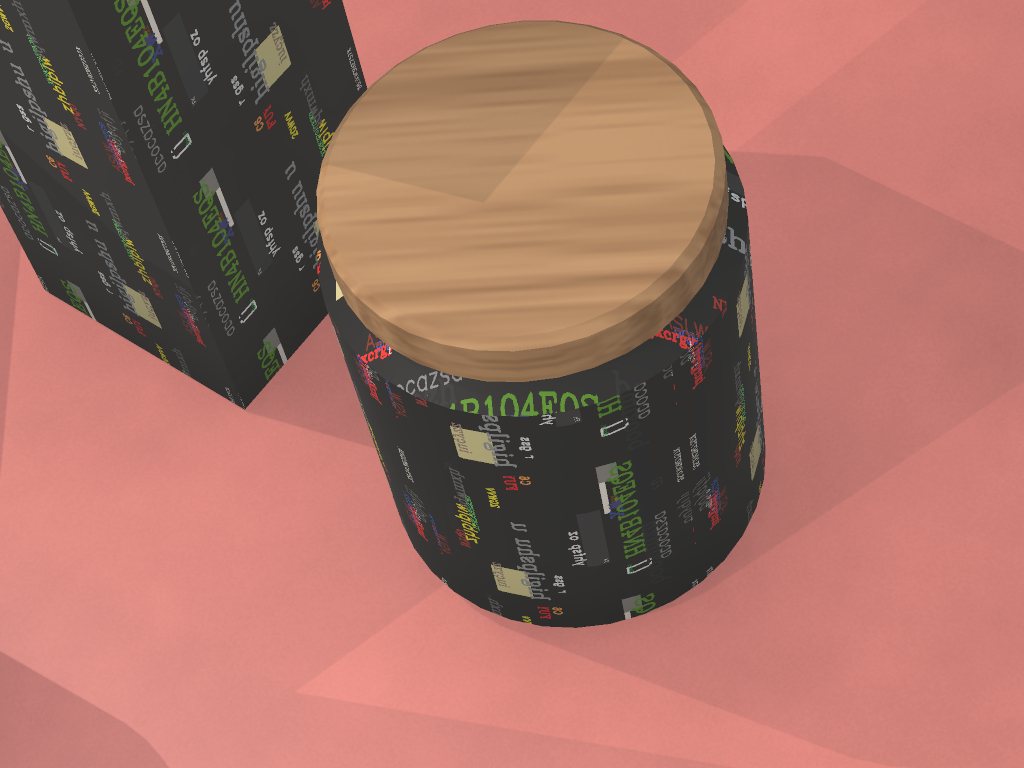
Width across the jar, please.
3.4 inches.

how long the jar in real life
5.5 inches.

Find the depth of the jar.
17.4 inches.

